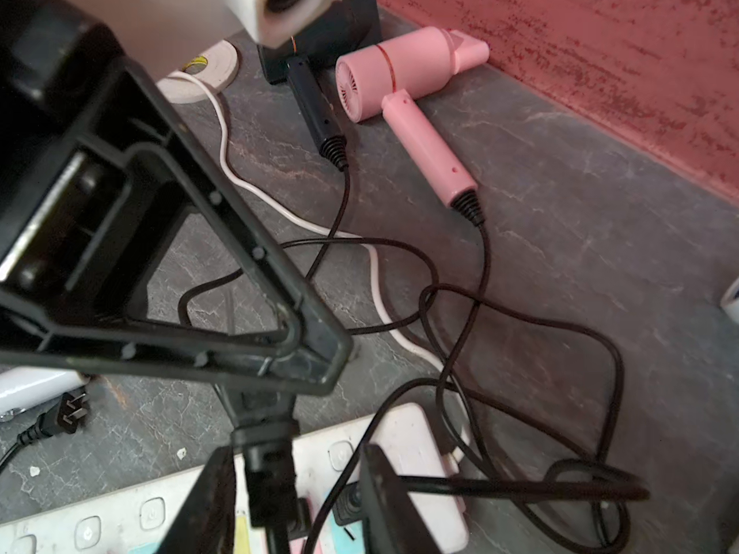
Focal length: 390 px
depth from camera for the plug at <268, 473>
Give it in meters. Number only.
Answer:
0.087
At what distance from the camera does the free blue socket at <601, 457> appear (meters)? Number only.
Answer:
not in frame
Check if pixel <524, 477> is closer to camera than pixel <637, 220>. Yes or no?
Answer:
yes
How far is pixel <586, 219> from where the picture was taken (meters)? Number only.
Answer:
0.394
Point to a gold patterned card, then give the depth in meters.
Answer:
no gold patterned card in view
